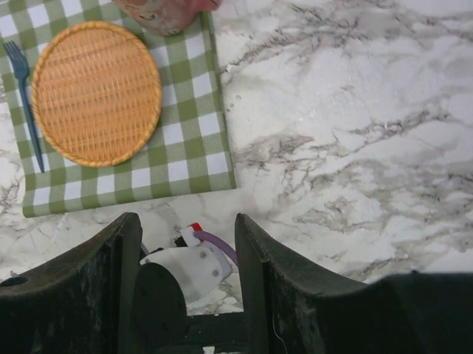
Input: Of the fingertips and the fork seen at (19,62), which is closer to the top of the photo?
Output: The fork seen at (19,62).
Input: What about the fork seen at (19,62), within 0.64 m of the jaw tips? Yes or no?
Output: Yes.
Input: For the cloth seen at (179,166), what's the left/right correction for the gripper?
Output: Left by 0.018 m.
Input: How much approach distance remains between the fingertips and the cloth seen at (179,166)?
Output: 0.191 m.
